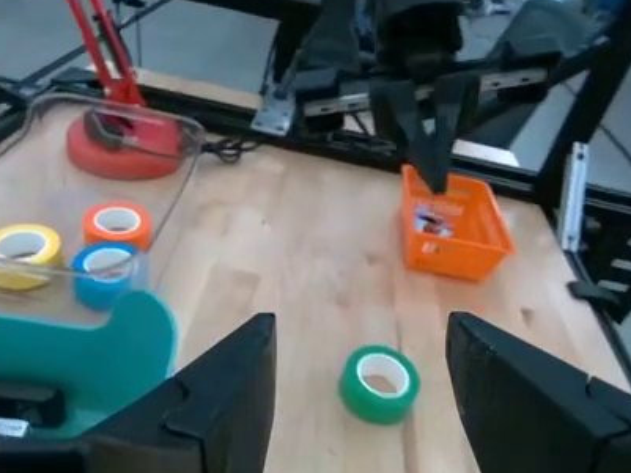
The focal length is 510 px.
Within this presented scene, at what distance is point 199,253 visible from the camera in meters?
0.521

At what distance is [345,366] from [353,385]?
0.072 feet

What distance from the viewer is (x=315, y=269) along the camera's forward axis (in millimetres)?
538

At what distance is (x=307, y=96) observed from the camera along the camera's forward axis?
366mm

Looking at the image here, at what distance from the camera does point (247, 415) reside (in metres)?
0.077

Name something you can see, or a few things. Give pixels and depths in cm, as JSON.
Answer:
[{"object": "green tape roll", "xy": [380, 385], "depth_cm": 40.4}]

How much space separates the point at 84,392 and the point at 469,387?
323 mm

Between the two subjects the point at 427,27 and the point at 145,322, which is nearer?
the point at 145,322

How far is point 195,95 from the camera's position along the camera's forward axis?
0.826 meters

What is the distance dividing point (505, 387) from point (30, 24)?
13.052ft

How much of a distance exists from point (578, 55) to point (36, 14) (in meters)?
3.797

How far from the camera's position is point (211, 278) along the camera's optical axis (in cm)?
49.4

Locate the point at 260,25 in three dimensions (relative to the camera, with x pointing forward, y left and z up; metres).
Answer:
(3.580, 0.387, 1.481)

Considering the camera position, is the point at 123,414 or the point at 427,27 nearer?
the point at 123,414

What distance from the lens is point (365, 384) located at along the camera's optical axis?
403 mm

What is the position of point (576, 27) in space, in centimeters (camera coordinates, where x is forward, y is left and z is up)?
(131.2, -67.4, 54.0)

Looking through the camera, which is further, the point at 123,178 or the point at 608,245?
the point at 608,245

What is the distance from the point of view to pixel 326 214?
625mm
